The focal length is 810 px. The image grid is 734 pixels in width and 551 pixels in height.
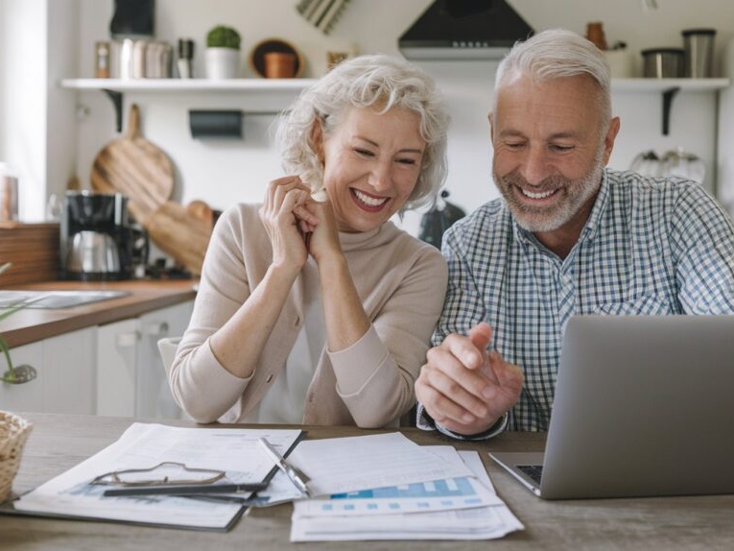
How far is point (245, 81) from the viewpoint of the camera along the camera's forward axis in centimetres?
325

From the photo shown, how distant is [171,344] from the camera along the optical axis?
1475 millimetres

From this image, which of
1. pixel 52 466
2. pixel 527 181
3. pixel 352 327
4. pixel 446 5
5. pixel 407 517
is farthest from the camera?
pixel 446 5

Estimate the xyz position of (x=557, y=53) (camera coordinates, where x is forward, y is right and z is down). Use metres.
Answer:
(1.54, 0.36, -0.42)

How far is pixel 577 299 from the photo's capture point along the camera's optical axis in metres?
1.55

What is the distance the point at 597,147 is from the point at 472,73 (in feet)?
6.22

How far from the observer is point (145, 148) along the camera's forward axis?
139 inches

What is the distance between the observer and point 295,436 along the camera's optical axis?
1.09 m

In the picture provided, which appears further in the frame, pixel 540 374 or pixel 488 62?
pixel 488 62

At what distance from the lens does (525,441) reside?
1.15 meters

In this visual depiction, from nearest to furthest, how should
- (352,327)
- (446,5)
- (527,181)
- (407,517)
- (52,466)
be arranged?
(407,517)
(52,466)
(352,327)
(527,181)
(446,5)

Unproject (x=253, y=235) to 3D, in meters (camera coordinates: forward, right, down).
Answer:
(1.52, -0.21, -0.07)

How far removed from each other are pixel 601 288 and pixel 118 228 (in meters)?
2.19

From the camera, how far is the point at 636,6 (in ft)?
10.8

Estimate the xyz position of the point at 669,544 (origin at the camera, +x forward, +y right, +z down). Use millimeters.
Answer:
(745, 280, 249)

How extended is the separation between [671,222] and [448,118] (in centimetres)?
47

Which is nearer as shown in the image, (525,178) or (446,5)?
(525,178)

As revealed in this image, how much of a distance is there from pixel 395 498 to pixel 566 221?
2.87 ft

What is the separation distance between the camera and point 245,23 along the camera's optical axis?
137 inches

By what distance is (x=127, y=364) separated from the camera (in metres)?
2.48

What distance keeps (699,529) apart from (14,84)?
317 cm

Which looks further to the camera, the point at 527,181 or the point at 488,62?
the point at 488,62

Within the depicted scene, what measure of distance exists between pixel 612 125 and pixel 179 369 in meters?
0.98
